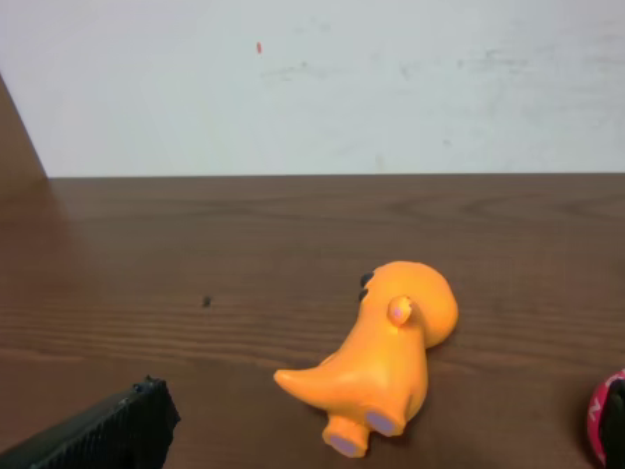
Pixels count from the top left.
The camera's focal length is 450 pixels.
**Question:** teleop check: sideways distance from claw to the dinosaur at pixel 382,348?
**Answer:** right 0.3 centimeters

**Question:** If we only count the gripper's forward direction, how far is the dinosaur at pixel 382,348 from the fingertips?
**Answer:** 13.2 centimeters

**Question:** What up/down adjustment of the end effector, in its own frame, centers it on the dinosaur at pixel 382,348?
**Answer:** down 9.2 centimeters

